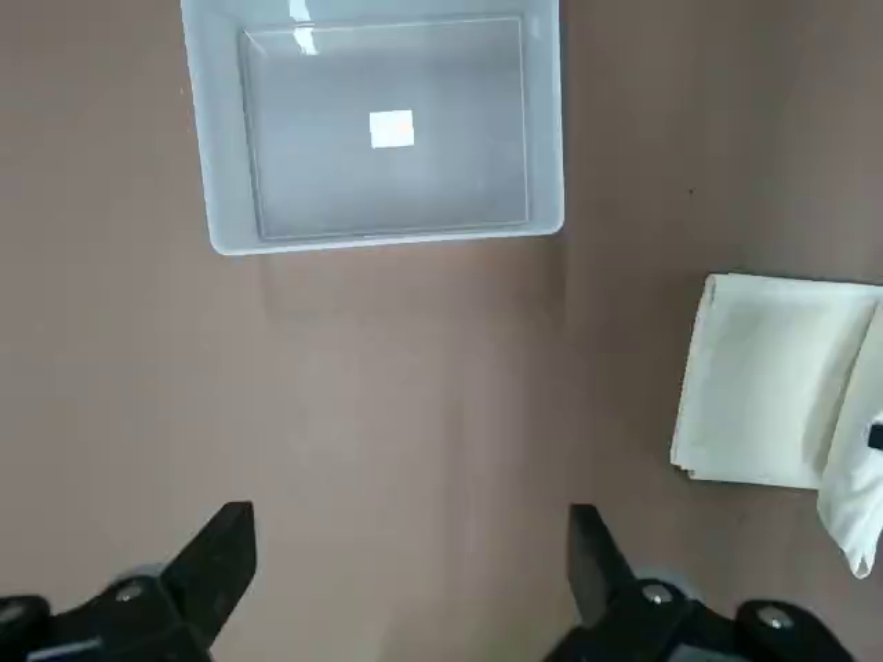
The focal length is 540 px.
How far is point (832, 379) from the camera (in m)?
0.608
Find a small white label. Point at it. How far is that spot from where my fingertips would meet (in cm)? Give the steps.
Where the fingertips would meet: pixel (415, 512), depth ~ 15.6 cm
Small white label: pixel (391, 124), depth ~ 56.6 cm
Forward = object depth - fingertip depth = 56.6 - 15.6 = 41.0 cm
Right of the fingertips ~ -4.8 cm
Down from the fingertips ~ -27.8 cm
Distance = sqrt(forward**2 + right**2 + down**2) = sqrt(41.0**2 + (-4.8)**2 + (-27.8)**2) = 49.8 cm
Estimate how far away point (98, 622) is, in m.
0.090
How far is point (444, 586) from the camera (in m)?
0.649
